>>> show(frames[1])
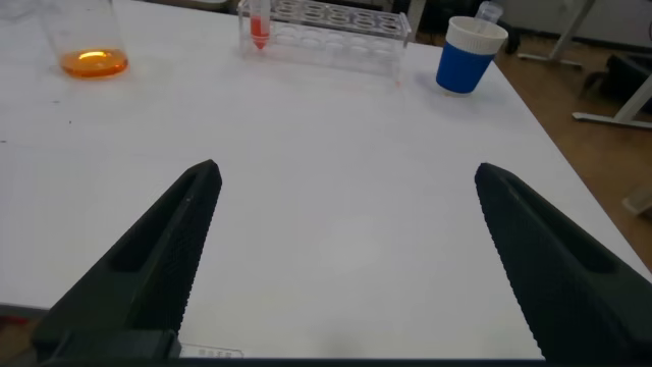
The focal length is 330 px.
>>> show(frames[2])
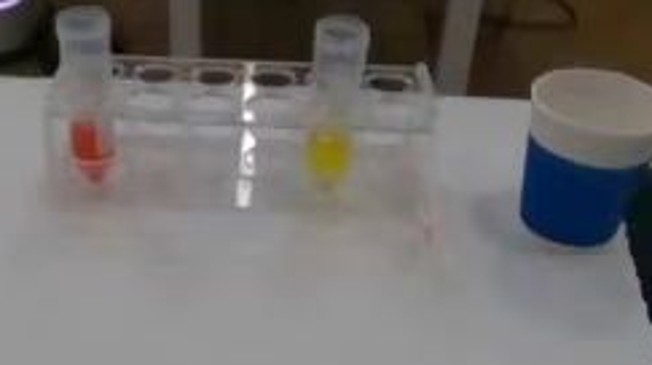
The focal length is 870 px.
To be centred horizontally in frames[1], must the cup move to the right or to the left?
left
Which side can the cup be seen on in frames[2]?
right
